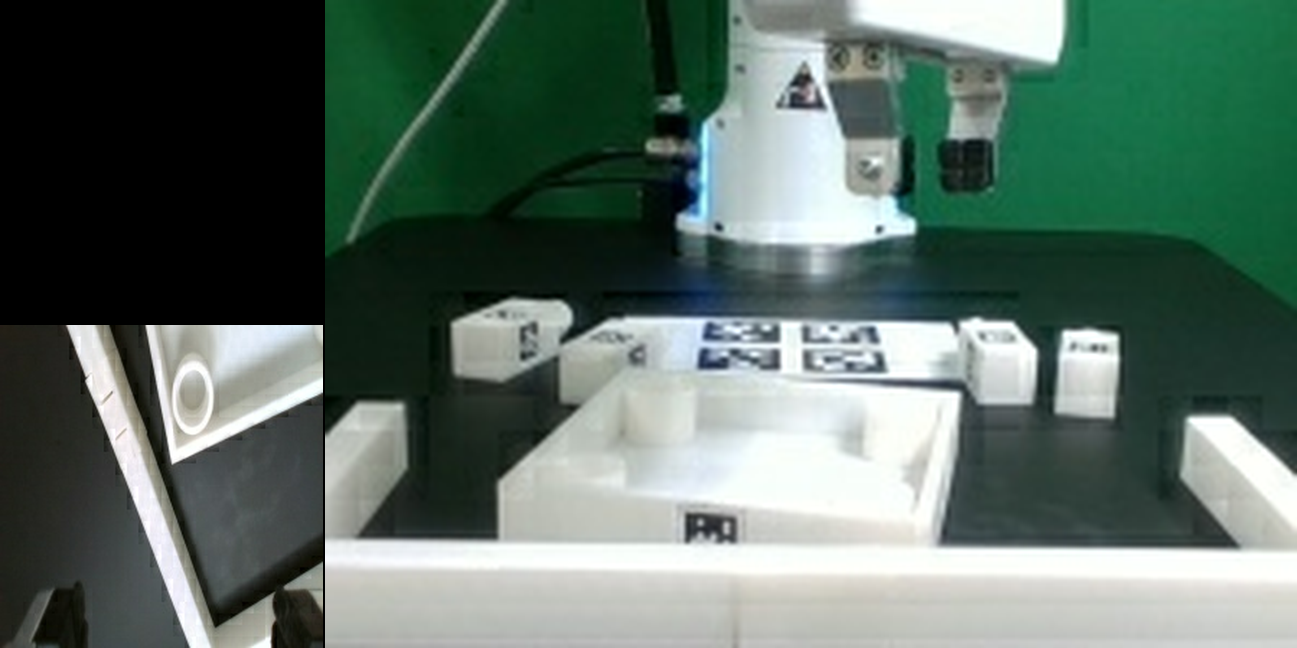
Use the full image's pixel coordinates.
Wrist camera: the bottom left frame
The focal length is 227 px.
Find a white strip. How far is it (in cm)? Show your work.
Pixel: (144, 491)
Edges: (130, 489), (161, 478)
Size in the image = √((161 − 130)² + (489 − 478)²) = 33 px
Physical size ≈ 3.2 cm
Depth = focal length × physical size / size in the image = 227 × 3.2 / 33 = 22.0 cm
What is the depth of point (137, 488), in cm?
20.2
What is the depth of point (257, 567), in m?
0.239
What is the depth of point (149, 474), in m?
0.200
